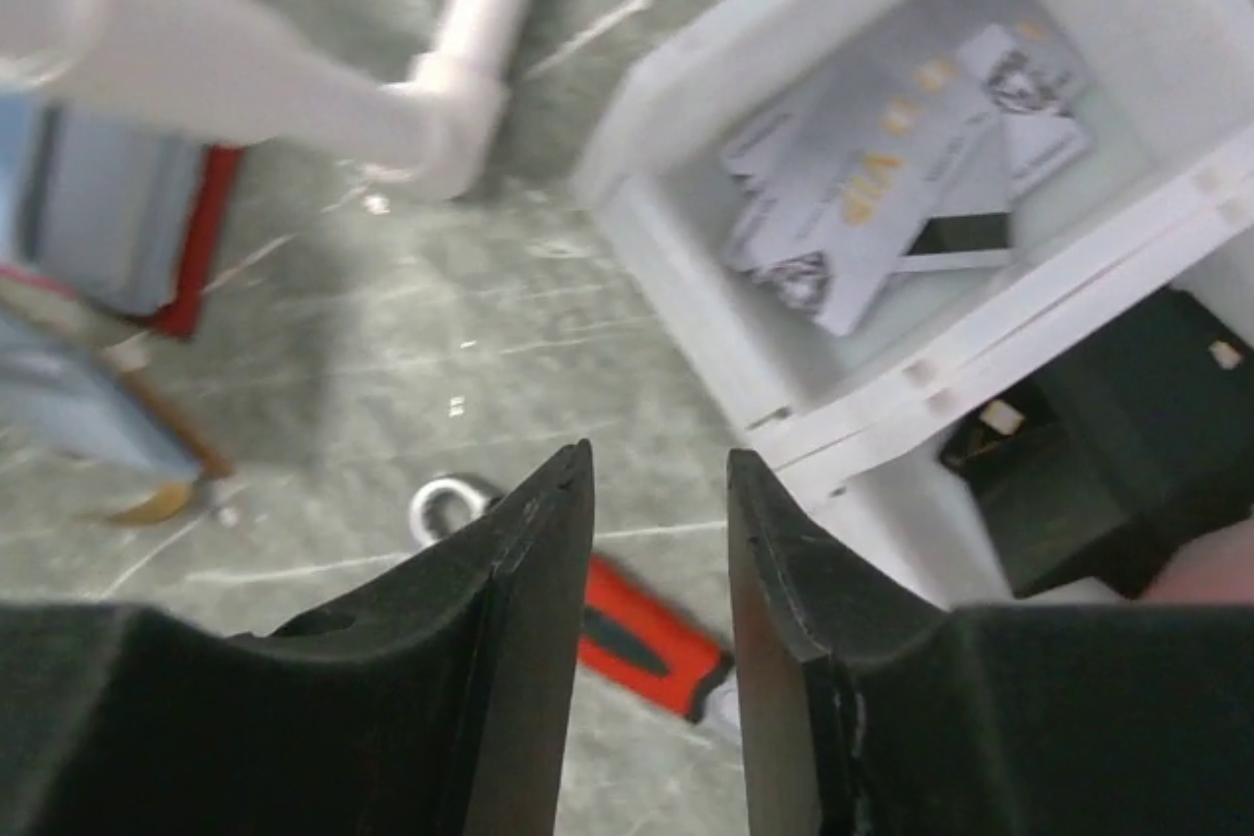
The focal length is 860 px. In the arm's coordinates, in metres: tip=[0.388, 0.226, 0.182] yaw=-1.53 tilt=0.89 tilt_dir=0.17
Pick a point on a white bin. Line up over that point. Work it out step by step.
White bin: pixel (1203, 103)
Spot straight below the gripper: (737, 421)
Gap right in the picture ≈ 0.138 m
Gap up in the picture ≈ 0.095 m
Picture right, in the arm's axes = (cos(yaw), sin(yaw)) = (cos(-1.53), sin(-1.53)) = (0.041, -0.999)
Picture up, in the arm's axes = (-sin(yaw), cos(yaw)) = (0.999, 0.041)
Move = gap right * picture right + gap up * picture up = 0.138 * (0.041, -0.999) + 0.095 * (0.999, 0.041) = (0.101, -0.134) m
Target = tip + move = (0.388, 0.226) + (0.101, -0.134) = (0.489, 0.092) m
Distance to move = sqrt(0.101^2 + (-0.134)^2) = 0.168 m
Already lined up (within 0.02 m)? 0.168 >= 0.02, so no
